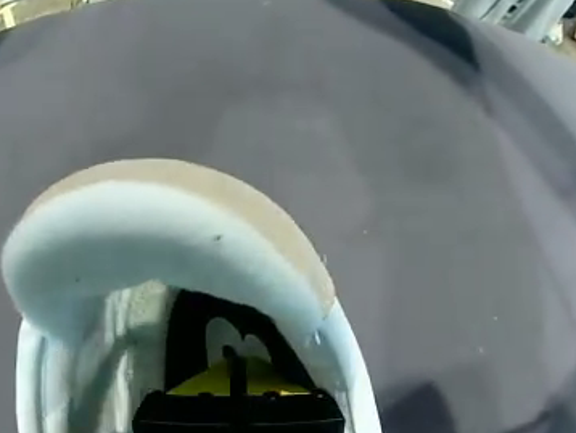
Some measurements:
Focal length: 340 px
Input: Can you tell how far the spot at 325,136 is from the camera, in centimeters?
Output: 18.8 centimeters
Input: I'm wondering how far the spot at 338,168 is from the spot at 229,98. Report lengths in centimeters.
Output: 7.4 centimeters
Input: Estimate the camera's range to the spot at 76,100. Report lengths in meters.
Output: 0.172 meters
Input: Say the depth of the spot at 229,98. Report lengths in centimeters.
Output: 18.7 centimeters
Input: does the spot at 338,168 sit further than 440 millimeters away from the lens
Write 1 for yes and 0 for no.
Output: 0
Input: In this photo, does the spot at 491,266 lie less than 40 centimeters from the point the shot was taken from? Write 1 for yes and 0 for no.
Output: 1
